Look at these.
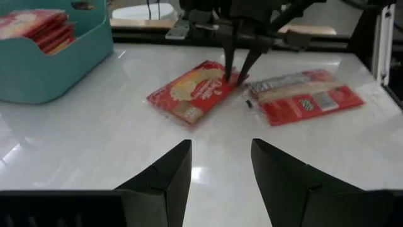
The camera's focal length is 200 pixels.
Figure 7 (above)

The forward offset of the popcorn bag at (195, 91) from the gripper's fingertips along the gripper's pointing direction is 24 cm.
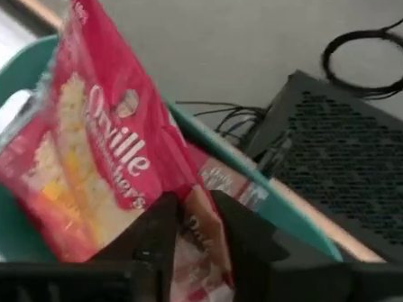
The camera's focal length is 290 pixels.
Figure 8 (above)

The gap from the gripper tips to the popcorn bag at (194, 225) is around 1 cm.
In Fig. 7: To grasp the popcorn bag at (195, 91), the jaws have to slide left.
